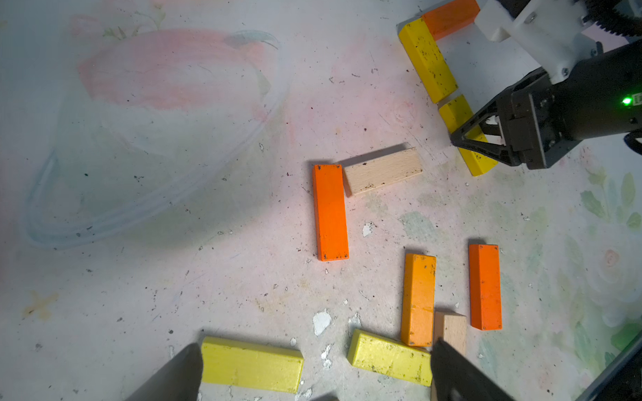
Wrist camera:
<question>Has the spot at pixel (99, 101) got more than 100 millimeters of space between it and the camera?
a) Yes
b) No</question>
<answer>a) Yes</answer>
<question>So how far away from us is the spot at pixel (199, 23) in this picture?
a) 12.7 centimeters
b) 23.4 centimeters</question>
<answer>b) 23.4 centimeters</answer>
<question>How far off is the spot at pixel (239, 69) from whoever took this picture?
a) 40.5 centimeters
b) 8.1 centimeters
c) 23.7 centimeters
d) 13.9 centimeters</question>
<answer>c) 23.7 centimeters</answer>
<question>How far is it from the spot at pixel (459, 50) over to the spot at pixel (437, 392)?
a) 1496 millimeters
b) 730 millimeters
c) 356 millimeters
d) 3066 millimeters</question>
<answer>c) 356 millimeters</answer>
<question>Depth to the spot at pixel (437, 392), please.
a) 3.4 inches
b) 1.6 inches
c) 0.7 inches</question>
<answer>a) 3.4 inches</answer>
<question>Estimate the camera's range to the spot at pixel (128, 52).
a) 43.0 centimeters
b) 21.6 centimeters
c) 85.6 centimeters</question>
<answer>b) 21.6 centimeters</answer>
